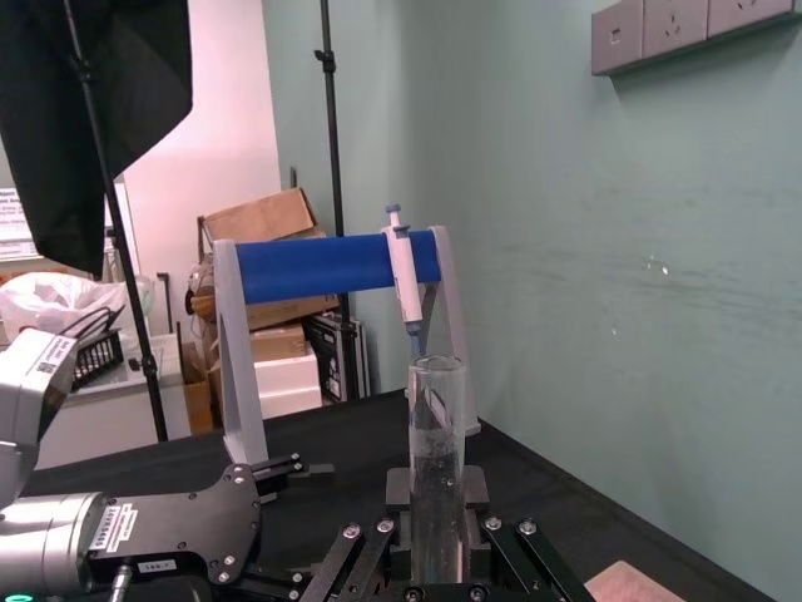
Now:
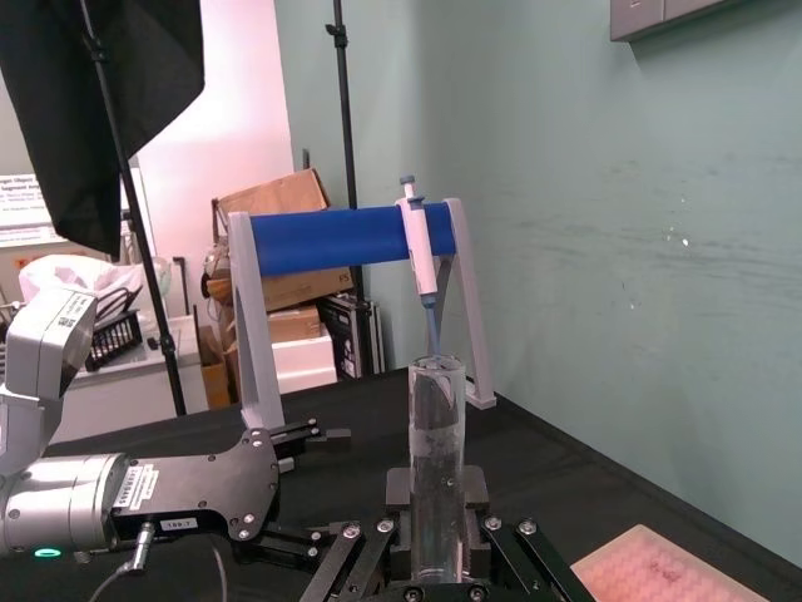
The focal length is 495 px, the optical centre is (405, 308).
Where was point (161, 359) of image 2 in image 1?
[142, 380]
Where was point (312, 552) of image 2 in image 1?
[293, 595]
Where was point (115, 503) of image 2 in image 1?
[92, 545]
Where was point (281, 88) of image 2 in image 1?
[269, 106]
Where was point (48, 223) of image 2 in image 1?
[28, 239]
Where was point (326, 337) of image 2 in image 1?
[311, 356]
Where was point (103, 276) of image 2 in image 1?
[85, 294]
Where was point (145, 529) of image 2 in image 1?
[123, 573]
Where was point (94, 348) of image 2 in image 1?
[74, 368]
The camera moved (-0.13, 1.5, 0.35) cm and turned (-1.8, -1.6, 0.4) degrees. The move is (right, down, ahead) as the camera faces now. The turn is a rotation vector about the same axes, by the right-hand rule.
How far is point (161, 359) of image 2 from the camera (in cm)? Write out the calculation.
Same point in image 1: (142, 380)
Lens distortion: small
Without the rotation = (142, 380) rotated by (1.8, 1.6, -0.4) degrees = (161, 365)
Parallax in y = 365 − 359 = 6 px, too small to triangulate
Depth by eye ≈ 112.8 cm
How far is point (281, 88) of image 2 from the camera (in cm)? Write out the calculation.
Same point in image 1: (269, 106)
Lens distortion: small
Without the rotation = (269, 106) rotated by (1.8, 1.6, -0.4) degrees = (281, 90)
Parallax in y = 90 − 88 = 2 px, too small to triangulate
Depth by eye ≈ 251.1 cm
